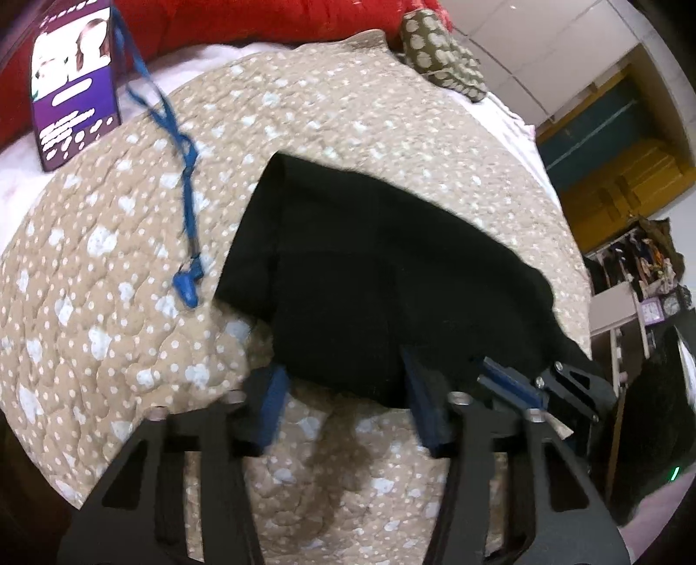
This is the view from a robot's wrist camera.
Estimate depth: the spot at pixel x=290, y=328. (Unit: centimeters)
The camera is 11.6 centimetres from the spot at pixel x=290, y=328.
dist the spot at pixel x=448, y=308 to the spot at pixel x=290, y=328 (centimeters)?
The distance is about 10.8 centimetres.
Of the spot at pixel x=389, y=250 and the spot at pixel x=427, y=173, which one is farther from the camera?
I'd go with the spot at pixel x=427, y=173.
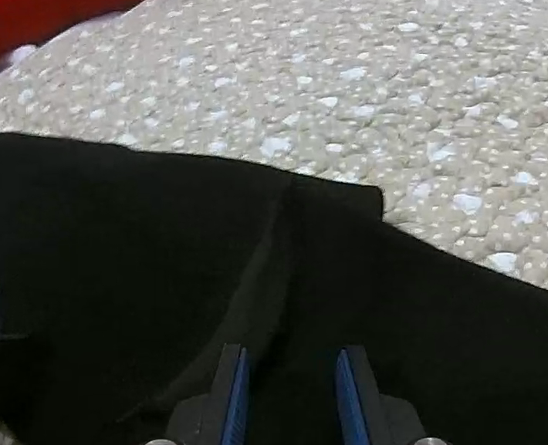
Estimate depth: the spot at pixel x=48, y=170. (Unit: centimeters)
The camera is 24.9 centimetres from the spot at pixel x=48, y=170.
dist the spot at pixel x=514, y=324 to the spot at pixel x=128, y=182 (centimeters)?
The distance is about 18.0 centimetres.
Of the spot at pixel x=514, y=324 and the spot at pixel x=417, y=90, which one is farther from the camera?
I'd go with the spot at pixel x=417, y=90.
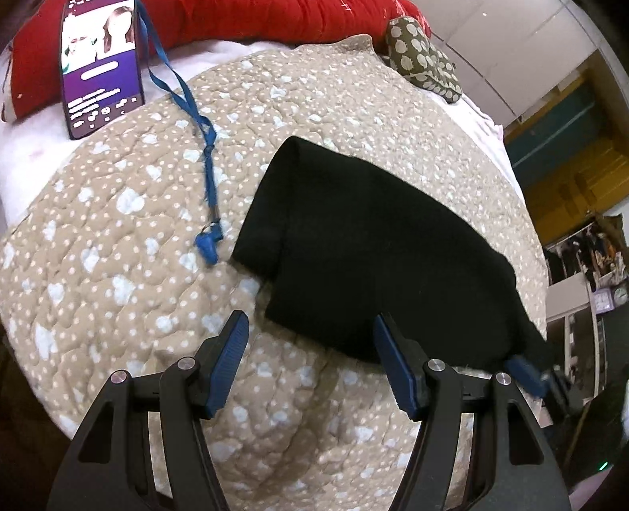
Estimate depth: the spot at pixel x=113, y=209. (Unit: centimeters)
The camera is 10.3 centimetres from the spot at pixel x=113, y=209.
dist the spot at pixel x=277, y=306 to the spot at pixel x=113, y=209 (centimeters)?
The distance is about 11.0 centimetres.
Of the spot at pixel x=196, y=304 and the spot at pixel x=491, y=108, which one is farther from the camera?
I'd go with the spot at pixel x=491, y=108.
